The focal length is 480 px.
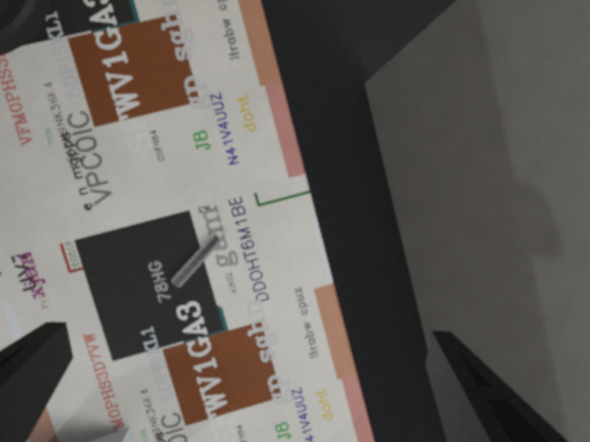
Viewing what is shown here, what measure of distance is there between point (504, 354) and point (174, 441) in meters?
0.556

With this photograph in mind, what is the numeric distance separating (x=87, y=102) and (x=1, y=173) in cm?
6.8

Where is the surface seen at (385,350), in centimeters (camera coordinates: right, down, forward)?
(21.3, 30.5, 110.8)

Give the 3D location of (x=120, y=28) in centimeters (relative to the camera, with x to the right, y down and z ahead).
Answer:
(-10.7, -11.8, 29.6)

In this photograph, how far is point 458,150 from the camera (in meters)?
0.679

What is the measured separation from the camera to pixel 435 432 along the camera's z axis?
113.4 centimetres

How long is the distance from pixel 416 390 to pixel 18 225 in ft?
3.361

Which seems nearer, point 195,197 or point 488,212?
point 195,197

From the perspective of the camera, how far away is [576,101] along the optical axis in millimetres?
421

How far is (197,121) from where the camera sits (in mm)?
304

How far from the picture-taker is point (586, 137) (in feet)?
1.377

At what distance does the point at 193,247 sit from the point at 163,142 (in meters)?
0.069

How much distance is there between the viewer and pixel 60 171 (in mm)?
299

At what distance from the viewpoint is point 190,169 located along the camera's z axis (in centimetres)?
30.6

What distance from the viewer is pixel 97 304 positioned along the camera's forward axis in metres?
0.307

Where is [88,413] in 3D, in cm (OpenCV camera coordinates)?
(-13.4, 12.6, 31.2)

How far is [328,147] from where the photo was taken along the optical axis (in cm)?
106.0

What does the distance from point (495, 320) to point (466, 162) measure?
24.1 cm

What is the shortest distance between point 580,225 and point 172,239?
389mm
